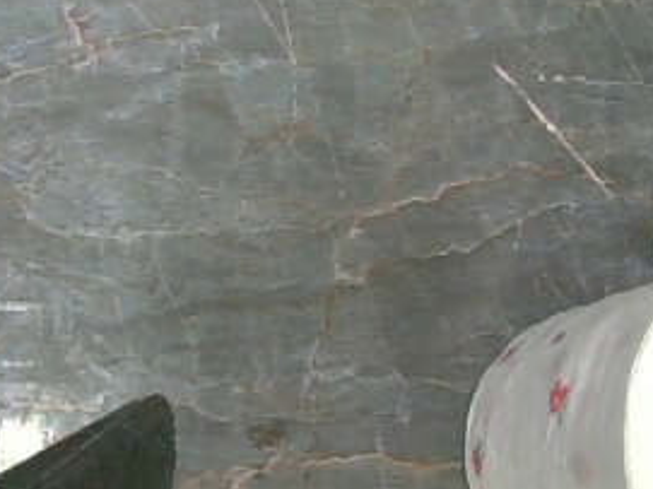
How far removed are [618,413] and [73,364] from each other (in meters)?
0.174

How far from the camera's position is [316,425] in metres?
0.317

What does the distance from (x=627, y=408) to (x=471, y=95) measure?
0.168 metres

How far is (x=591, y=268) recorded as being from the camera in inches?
13.63

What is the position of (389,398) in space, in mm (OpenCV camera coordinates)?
(22, 53, 323)

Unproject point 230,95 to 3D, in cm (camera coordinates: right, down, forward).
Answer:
(-3.2, -5.1, 33.6)

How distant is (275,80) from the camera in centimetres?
34.0

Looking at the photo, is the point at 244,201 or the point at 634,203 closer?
the point at 244,201

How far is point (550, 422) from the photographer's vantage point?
25.4cm

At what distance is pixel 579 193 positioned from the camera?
1.155ft

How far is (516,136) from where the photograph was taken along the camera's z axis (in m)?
0.352

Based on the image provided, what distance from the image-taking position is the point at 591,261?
0.347 meters

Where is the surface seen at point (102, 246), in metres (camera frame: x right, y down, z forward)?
(-0.072, 0.001, 0.318)

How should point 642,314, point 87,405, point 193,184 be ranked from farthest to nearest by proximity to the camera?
point 193,184 > point 87,405 > point 642,314

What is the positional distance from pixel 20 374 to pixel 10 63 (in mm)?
102

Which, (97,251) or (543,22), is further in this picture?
(543,22)

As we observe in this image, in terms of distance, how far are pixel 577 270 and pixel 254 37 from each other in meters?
0.144

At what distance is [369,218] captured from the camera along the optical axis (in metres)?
0.336

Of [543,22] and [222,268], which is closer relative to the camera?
[222,268]

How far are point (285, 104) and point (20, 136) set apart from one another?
8.7cm

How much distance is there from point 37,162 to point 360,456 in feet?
0.468

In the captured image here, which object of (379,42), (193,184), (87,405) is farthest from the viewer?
(379,42)

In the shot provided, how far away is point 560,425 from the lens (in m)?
0.249
